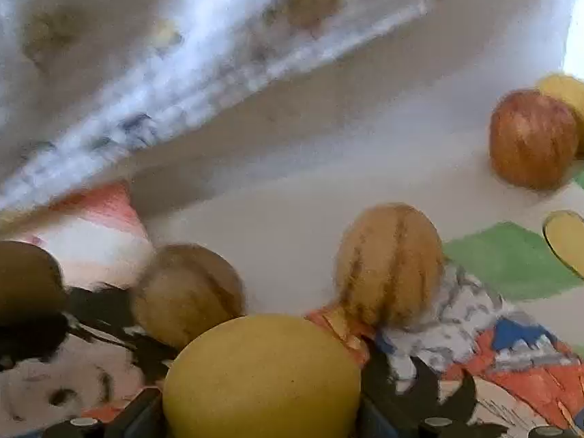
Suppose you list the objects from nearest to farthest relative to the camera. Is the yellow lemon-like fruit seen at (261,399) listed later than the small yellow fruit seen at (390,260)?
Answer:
No.
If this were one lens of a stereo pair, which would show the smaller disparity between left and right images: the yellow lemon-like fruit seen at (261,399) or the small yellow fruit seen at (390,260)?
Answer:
The small yellow fruit.
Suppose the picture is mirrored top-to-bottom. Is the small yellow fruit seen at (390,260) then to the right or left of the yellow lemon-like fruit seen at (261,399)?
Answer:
Right.
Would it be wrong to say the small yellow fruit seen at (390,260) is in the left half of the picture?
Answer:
Yes.
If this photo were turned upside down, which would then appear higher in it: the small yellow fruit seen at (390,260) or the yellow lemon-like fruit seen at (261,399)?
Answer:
The yellow lemon-like fruit.
